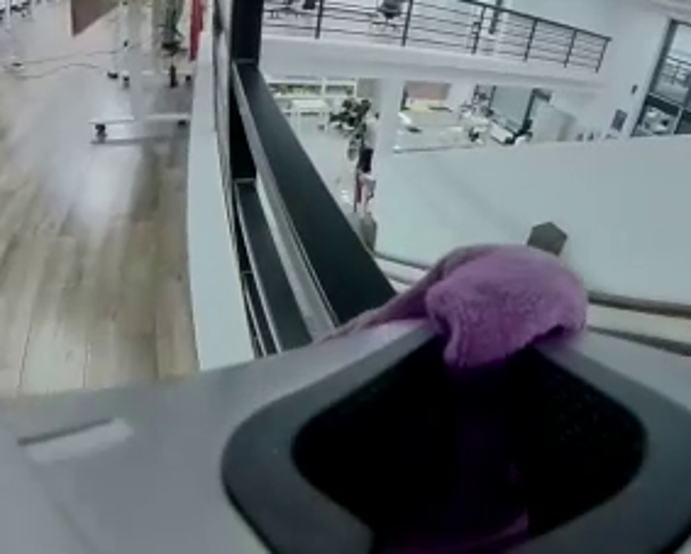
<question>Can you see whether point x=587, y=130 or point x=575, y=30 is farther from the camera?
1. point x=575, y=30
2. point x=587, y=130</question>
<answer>2</answer>
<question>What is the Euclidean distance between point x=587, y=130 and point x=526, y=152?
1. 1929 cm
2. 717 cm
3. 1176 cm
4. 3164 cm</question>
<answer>2</answer>
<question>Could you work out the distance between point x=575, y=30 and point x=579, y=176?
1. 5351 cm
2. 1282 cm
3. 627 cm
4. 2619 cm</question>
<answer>3</answer>
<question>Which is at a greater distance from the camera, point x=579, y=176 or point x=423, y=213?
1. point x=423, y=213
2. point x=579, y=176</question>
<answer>1</answer>
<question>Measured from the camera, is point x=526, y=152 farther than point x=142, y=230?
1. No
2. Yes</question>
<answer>2</answer>
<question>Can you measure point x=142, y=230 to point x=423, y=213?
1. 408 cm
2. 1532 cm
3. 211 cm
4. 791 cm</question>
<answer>3</answer>
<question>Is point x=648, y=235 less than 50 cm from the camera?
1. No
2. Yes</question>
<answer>1</answer>
